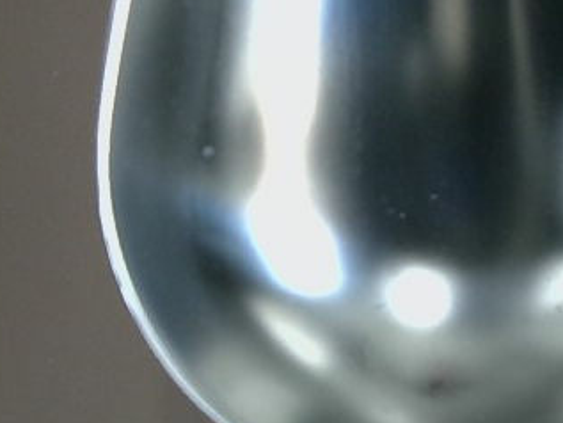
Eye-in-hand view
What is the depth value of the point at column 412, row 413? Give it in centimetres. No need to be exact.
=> 11 centimetres
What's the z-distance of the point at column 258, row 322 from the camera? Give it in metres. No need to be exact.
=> 0.14 metres
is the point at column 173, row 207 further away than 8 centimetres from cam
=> yes
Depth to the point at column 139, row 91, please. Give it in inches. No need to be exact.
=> 5 inches
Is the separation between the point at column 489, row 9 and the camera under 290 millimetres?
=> yes
